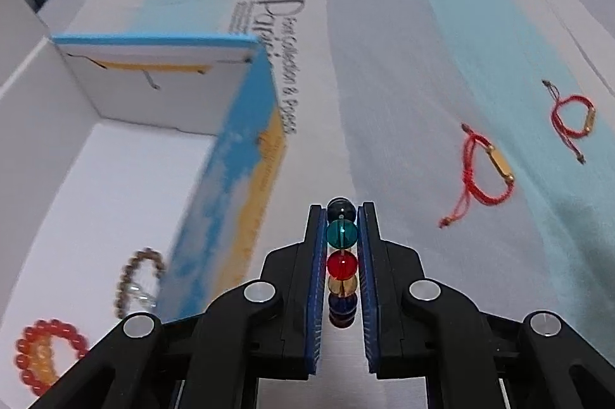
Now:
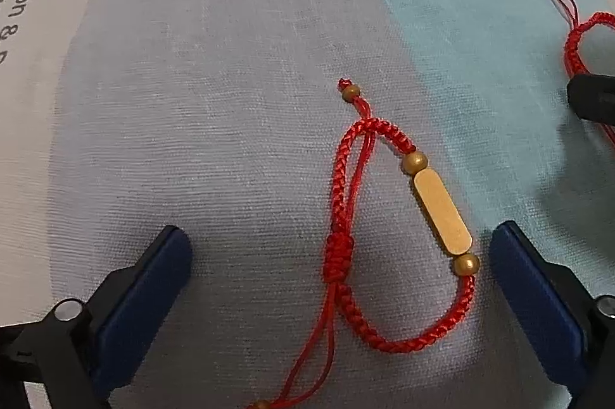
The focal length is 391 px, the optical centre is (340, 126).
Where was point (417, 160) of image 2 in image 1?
[491, 147]
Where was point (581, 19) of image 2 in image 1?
[561, 99]
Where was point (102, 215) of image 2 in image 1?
[378, 163]
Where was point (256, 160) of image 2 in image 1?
[435, 146]
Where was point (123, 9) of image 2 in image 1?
[361, 89]
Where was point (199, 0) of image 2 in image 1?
[398, 89]
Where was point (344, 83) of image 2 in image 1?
[462, 122]
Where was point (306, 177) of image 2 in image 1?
[453, 151]
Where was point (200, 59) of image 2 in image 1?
[406, 112]
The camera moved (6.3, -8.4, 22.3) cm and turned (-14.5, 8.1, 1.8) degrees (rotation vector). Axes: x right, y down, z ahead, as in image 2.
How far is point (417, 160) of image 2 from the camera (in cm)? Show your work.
In image 1: (491, 147)
Lens distortion: too large to triangulate
Depth ≈ 12.2 cm
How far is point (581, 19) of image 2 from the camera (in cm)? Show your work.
In image 1: (561, 99)
Lens distortion: too large to triangulate
Depth ≈ 17.3 cm
